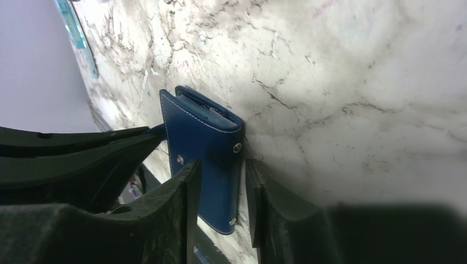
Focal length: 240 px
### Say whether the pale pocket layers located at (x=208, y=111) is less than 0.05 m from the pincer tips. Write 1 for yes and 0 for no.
1

